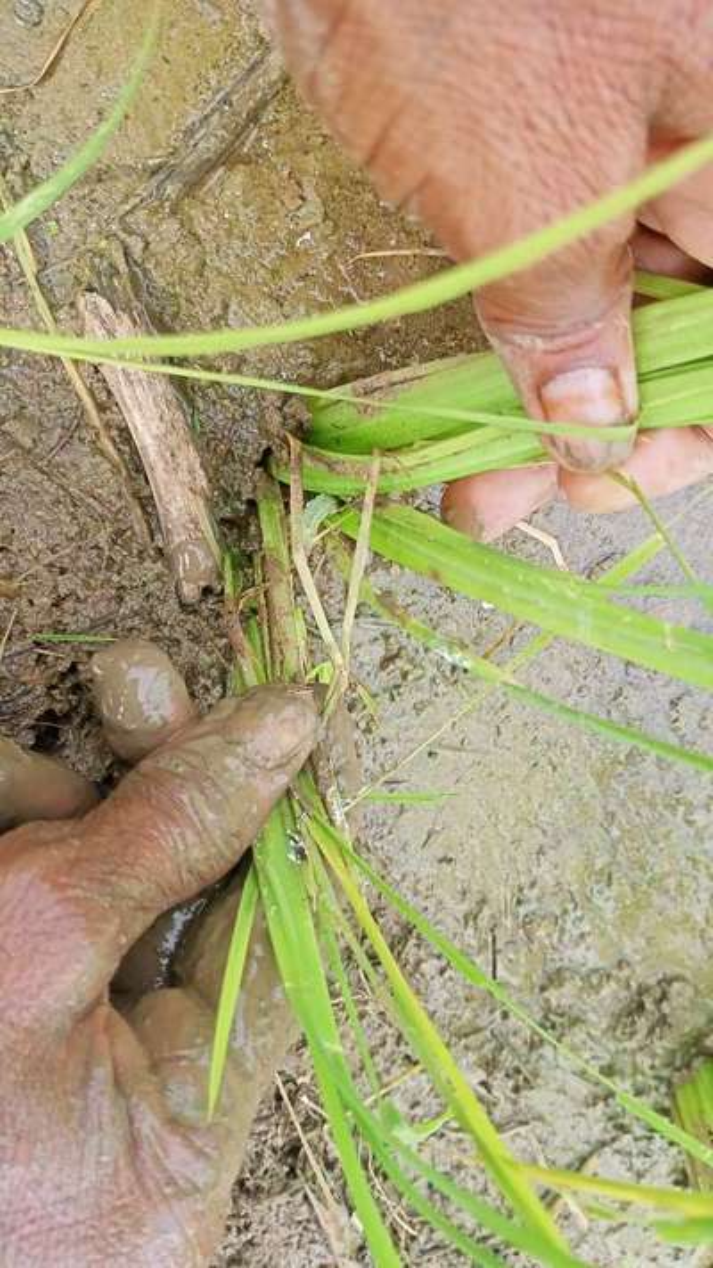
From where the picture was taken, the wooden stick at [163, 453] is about 493 mm away.
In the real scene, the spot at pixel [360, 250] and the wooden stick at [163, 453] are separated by 73 mm, point to point.
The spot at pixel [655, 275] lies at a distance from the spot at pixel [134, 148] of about 137 mm.
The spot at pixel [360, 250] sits 497 mm from the camera.
